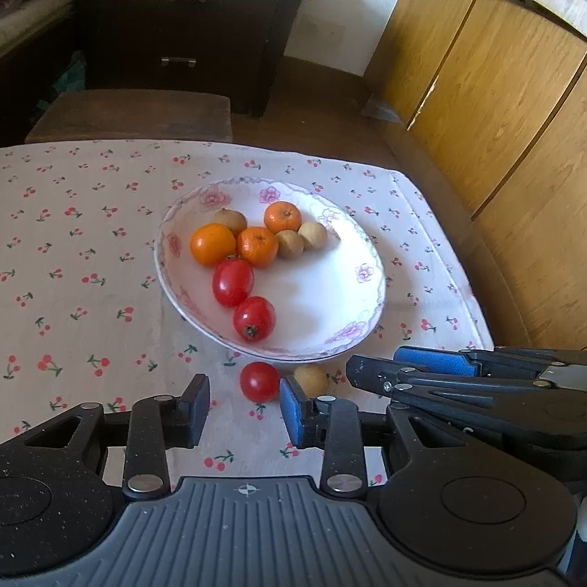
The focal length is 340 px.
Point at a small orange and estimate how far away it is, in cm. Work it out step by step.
Location: (214, 241)
Edge pixels: (192, 255), (230, 231)
Span in pixels = √((230 - 192)² + (255 - 231)²) = 45 px
Physical span ≈ 3.5 cm
Distance = focal length · physical span / span in pixels = 340 · 3.5 / 45 = 26.4 cm
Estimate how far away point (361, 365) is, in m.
0.18
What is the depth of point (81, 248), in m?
0.27
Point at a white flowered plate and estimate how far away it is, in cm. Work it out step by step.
Location: (327, 296)
Edge pixels: (158, 234), (383, 305)
Span in pixels = √((383 - 158)² + (305 - 234)²) = 236 px
Physical span ≈ 18.3 cm
Distance = focal length · physical span / span in pixels = 340 · 18.3 / 236 = 26.4 cm
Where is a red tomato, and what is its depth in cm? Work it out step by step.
Location: (234, 280)
Edge pixels: (233, 258), (233, 306)
Span in pixels = 306 - 258 = 48 px
Physical span ≈ 3.5 cm
Distance = focal length · physical span / span in pixels = 340 · 3.5 / 48 = 24.8 cm
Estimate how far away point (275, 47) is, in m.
0.72
